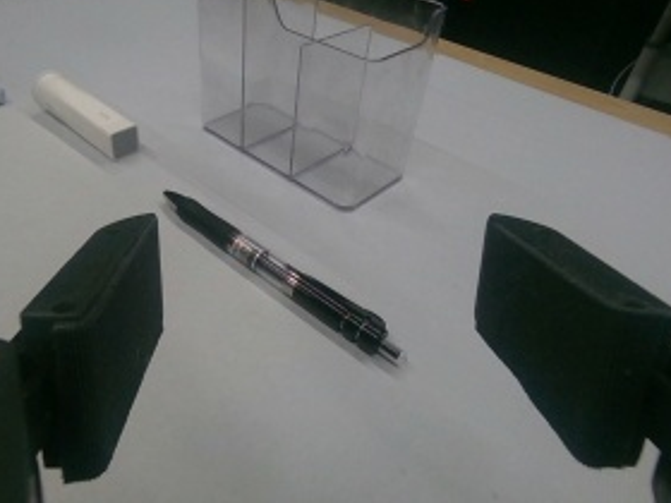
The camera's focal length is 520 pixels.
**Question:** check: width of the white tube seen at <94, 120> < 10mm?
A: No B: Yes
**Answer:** A

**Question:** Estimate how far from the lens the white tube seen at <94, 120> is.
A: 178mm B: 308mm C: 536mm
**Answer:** B

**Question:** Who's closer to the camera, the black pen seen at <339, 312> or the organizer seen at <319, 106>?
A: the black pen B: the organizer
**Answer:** A

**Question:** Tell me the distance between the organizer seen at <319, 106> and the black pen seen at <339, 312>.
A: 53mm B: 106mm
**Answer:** B

